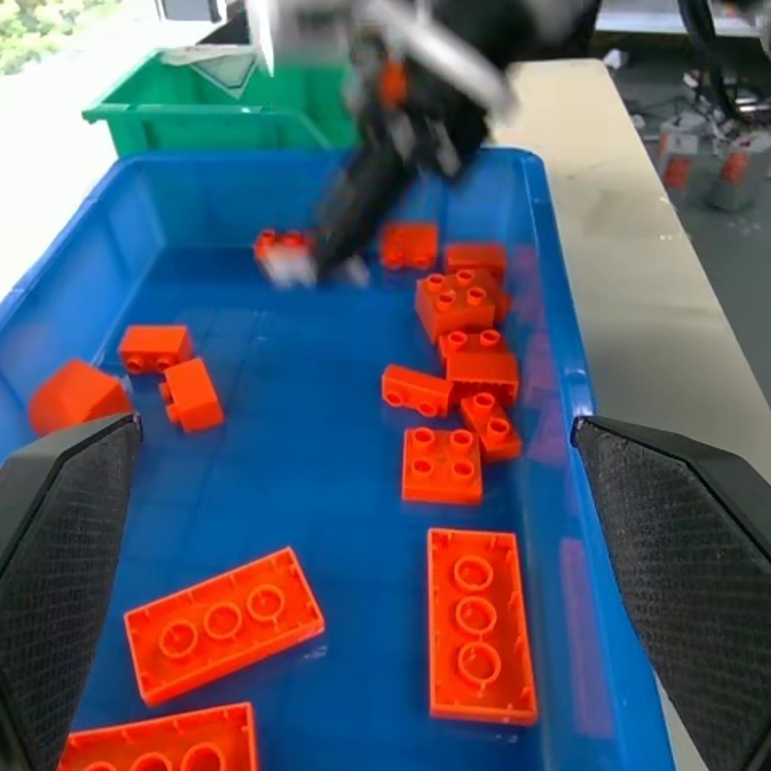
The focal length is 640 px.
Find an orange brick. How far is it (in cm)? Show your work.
Position in the image: (481, 659)
Endpoints: (481, 531), (483, 719)
Span in pixels = √((483 − 481)² + (719 − 531)²) = 188 px
Actual span ≈ 6.0 cm
Distance from the camera = focal length × actual span ÷ span in pixels = 640 × 6.0 ÷ 188 = 20.4 cm
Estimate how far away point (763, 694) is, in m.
0.061
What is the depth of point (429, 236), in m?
0.343
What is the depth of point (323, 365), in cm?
29.8
